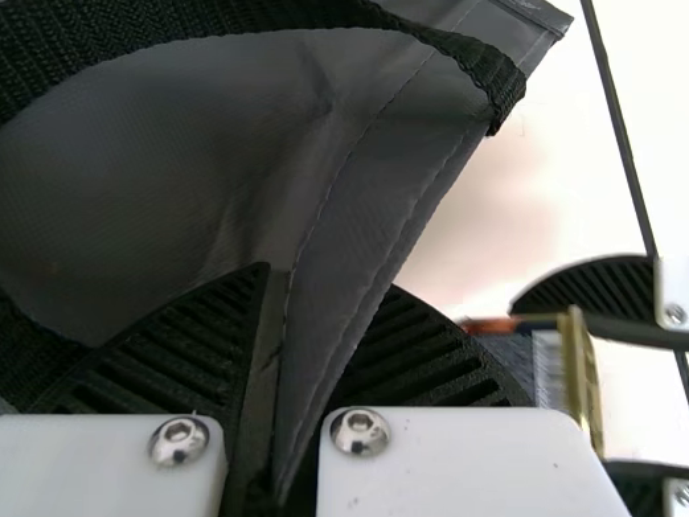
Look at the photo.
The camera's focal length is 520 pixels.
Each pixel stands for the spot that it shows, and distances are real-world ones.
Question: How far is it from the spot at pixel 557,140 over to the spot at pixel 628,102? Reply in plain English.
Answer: Going straight from the spot at pixel 557,140 to the spot at pixel 628,102 covers 12 cm.

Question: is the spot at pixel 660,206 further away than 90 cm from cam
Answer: No

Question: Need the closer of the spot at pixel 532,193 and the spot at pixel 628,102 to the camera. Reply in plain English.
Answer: Between the spot at pixel 532,193 and the spot at pixel 628,102, the one closer to the camera is the spot at pixel 532,193.

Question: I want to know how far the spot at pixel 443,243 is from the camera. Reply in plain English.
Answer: The depth at the spot at pixel 443,243 is 38 cm.

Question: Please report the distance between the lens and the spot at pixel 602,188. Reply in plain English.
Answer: The estimated depth of the spot at pixel 602,188 from the camera is 47 cm.

